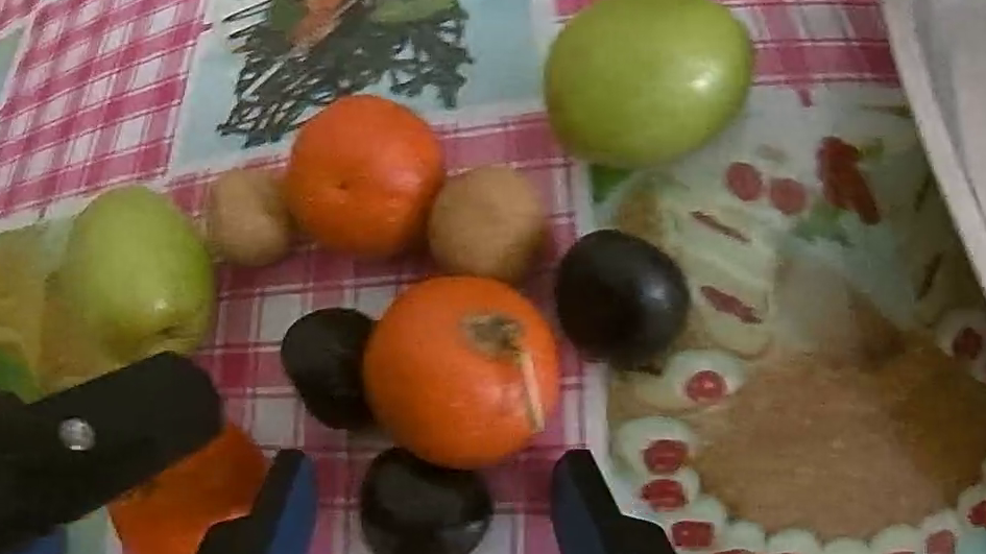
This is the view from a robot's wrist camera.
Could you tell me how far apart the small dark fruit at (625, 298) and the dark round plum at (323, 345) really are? 61 millimeters.
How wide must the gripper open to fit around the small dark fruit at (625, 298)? 26 millimeters.
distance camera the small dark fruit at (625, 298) 114 millimeters.
